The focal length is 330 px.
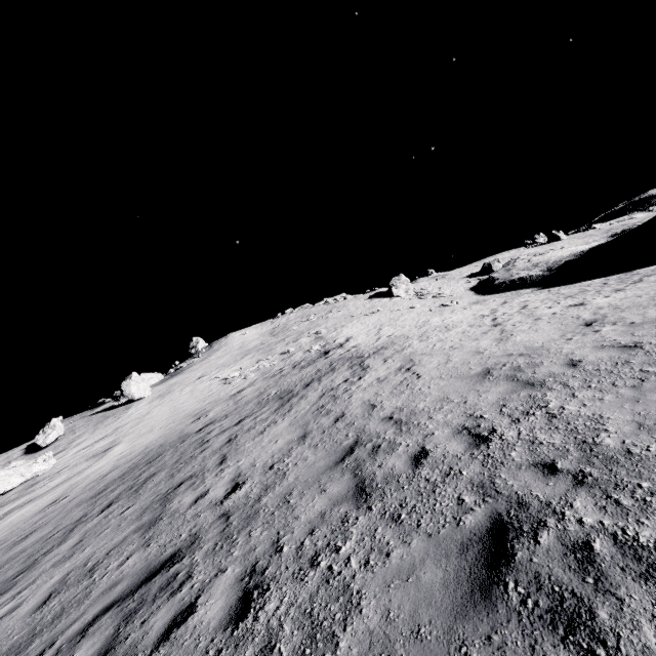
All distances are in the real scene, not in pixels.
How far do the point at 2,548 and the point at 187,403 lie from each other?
12966 mm

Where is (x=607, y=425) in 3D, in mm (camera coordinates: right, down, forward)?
(3749, 1314, 4402)

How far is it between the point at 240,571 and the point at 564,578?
4104 millimetres

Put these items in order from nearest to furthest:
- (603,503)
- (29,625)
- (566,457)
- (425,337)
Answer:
(603,503)
(566,457)
(29,625)
(425,337)

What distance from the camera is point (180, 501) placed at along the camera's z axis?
8.50 metres

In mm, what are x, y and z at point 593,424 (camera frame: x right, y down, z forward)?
(3690, 1344, 4551)

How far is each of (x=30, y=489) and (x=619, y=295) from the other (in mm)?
29368

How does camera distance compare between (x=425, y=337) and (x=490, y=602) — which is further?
(x=425, y=337)

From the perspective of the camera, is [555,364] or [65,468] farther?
[65,468]

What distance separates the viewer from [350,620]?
10.5ft

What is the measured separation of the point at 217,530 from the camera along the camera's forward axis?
6.32 meters

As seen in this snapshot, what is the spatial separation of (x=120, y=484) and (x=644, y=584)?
15.0m

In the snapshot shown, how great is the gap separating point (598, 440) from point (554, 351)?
4.62 meters

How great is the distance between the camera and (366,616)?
125 inches

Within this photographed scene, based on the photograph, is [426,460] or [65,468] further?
[65,468]

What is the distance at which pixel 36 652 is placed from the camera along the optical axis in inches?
201

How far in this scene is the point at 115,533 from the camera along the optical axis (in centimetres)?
839

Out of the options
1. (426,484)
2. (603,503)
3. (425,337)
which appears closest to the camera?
(603,503)

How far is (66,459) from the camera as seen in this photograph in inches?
800

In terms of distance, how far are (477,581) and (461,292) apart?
4064 cm

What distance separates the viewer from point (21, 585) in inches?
311

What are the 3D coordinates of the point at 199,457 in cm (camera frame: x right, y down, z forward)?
(-450, 453, 1147)

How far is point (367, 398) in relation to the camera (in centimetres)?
1020
